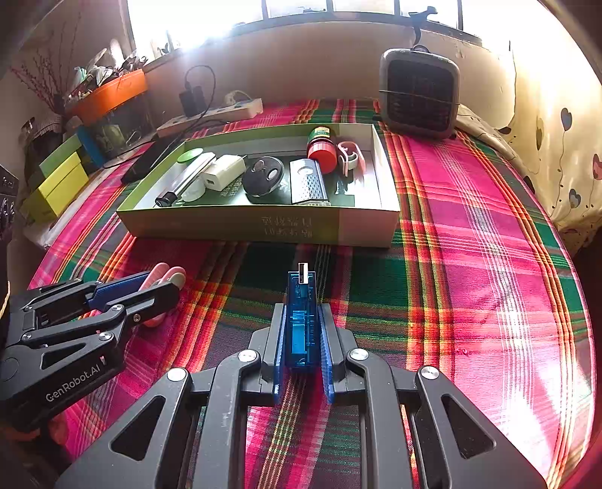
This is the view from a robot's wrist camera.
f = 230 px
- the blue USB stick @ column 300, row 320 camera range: 11.1 centimeters.
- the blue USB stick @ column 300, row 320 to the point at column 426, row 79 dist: 32.9 centimeters.
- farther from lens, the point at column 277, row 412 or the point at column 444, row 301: The point at column 444, row 301.
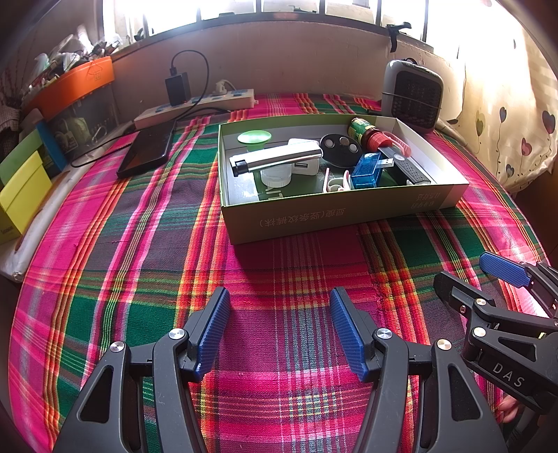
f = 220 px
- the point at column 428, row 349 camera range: 6.3 centimeters.
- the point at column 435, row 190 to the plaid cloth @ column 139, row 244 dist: 25.7 centimeters.
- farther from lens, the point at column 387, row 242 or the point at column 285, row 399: The point at column 387, row 242.
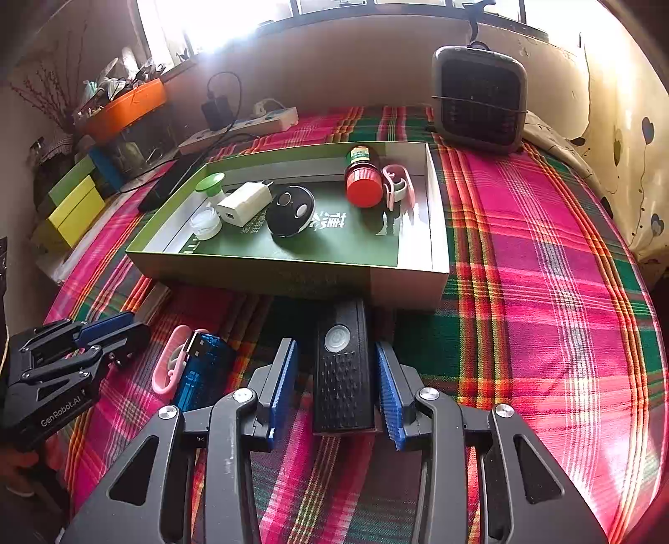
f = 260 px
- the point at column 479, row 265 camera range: 15.0 centimeters.
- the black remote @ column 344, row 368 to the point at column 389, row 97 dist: 48.2 centimeters.
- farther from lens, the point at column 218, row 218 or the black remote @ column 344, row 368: The point at column 218, row 218.
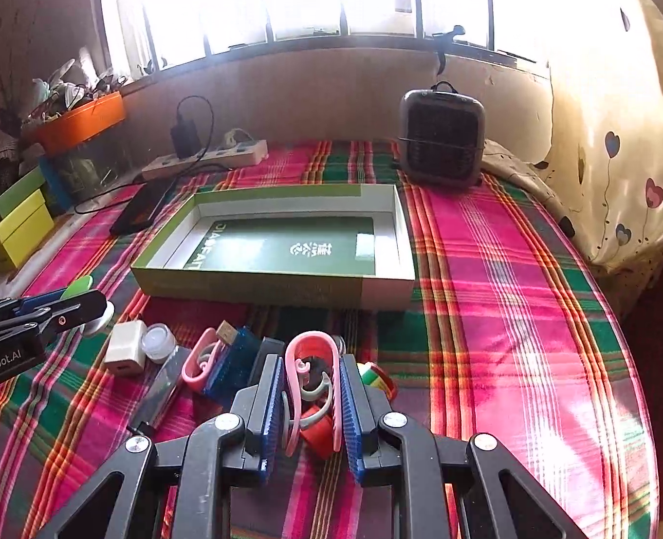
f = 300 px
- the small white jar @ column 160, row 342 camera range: 19.3 centimeters.
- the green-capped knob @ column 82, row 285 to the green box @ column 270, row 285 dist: 14.0 centimeters.
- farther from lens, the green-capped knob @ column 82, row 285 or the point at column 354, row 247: The point at column 354, row 247.
